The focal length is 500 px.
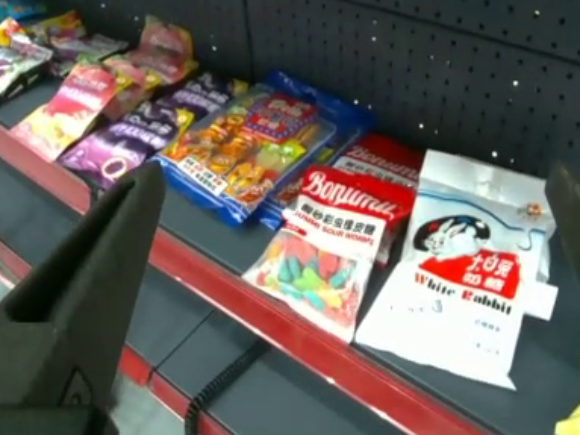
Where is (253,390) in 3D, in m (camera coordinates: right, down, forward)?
(-0.058, 0.292, 0.858)

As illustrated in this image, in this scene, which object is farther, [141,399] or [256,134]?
[141,399]

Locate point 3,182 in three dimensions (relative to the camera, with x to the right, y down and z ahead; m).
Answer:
(-0.677, -0.084, 1.219)

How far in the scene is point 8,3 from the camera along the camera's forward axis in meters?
0.981

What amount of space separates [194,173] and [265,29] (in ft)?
0.807

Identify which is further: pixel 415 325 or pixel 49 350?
pixel 415 325

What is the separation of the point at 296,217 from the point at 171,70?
39.8 centimetres

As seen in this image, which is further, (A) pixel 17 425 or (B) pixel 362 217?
(B) pixel 362 217

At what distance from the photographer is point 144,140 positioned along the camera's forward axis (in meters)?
0.659

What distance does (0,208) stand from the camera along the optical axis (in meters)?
1.174

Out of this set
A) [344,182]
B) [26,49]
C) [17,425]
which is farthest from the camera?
[26,49]

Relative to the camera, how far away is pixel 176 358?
0.909m

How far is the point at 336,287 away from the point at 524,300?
171mm

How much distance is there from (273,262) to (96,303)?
0.425 m

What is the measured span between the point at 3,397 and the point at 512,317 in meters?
0.441

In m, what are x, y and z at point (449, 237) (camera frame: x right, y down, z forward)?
(0.155, 0.020, 0.476)

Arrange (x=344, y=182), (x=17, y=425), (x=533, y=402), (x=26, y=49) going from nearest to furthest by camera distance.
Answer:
(x=17, y=425)
(x=533, y=402)
(x=344, y=182)
(x=26, y=49)

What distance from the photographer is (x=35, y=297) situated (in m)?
0.086

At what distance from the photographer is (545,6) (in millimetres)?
454

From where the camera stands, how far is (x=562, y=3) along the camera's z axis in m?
0.443

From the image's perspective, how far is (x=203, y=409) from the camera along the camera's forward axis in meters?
0.852

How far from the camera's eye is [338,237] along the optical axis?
504 millimetres

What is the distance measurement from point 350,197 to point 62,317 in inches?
17.99
